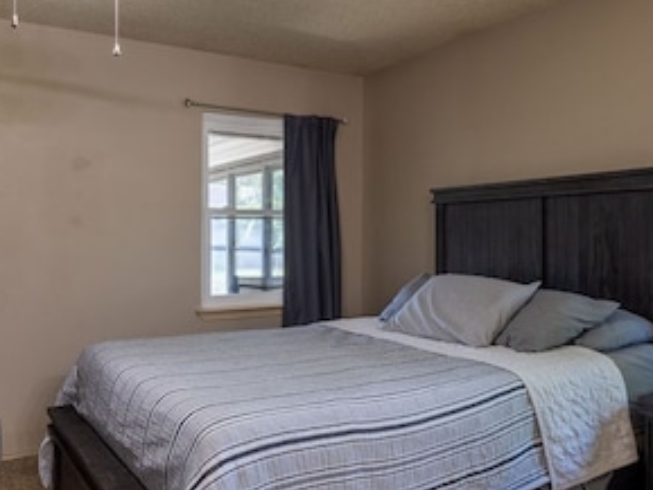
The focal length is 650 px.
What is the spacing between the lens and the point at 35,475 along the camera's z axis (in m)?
3.49

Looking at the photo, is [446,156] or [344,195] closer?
[446,156]

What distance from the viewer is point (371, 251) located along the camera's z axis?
15.8 feet

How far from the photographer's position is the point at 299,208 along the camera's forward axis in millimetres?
4473

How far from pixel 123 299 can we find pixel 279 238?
1.11 meters

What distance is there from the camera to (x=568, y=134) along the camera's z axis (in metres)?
3.23

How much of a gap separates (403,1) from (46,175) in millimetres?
2228

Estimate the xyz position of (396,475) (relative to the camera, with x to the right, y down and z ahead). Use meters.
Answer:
(0.21, 0.66, 1.88)

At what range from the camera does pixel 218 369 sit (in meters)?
2.45

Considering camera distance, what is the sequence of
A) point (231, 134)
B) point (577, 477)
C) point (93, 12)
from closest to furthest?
point (577, 477) < point (93, 12) < point (231, 134)

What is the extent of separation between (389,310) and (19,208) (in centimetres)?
215

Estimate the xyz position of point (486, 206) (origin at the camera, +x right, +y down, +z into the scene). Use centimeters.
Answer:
(91, -22, 362)

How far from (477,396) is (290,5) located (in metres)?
2.29

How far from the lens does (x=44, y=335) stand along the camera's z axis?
3840 mm

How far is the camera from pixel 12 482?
11.2ft

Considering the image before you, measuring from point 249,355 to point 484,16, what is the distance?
224cm

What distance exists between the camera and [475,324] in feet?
9.46

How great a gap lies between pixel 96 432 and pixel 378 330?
4.64 feet

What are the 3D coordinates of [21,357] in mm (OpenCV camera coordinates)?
(-1691, 628, 3778)

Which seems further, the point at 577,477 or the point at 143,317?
the point at 143,317

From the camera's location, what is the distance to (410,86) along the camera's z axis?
439cm

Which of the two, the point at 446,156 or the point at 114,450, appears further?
the point at 446,156

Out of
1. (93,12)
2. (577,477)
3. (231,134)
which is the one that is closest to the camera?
(577,477)
